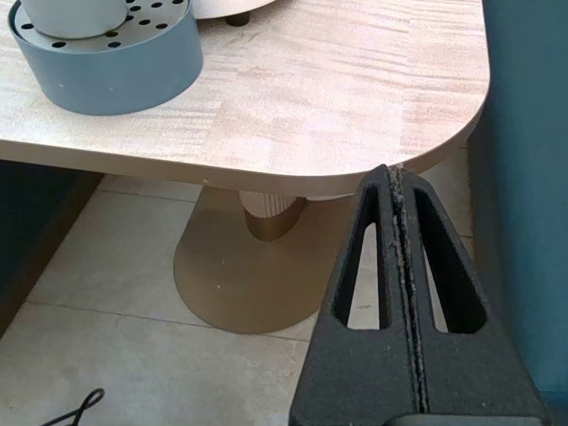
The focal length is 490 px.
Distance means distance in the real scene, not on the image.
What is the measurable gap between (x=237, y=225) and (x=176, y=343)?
1.002 feet

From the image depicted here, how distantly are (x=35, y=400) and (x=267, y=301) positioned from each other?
17.96 inches

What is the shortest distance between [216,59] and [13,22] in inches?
5.43

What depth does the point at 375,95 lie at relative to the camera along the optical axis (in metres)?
0.359

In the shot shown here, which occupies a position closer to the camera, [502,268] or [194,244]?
[502,268]

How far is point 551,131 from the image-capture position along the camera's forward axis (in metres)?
0.713

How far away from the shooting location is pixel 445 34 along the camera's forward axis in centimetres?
40.9

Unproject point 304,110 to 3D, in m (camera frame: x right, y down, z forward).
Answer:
(0.015, -0.074, 0.352)

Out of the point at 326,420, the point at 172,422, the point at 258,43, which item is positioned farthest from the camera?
the point at 172,422

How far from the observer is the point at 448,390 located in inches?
2.68

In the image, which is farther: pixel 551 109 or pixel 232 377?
pixel 232 377

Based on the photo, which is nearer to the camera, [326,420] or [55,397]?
[326,420]

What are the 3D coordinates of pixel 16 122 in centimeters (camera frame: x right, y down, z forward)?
(-18.4, -6.3, 36.0)

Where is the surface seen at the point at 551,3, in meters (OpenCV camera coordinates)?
(0.570, -0.451, 0.963)

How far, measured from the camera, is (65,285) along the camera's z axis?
3.642 ft

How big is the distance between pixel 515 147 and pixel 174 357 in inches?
29.03

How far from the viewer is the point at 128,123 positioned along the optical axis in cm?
35.5

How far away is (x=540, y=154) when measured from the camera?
2.248ft

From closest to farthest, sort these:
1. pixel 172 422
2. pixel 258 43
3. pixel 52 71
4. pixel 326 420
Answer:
pixel 326 420, pixel 52 71, pixel 258 43, pixel 172 422

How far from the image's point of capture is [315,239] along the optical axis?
1128 mm

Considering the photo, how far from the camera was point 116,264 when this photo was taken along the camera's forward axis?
113.3 centimetres

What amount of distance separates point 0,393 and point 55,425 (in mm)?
136

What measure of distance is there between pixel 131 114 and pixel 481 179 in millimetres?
632
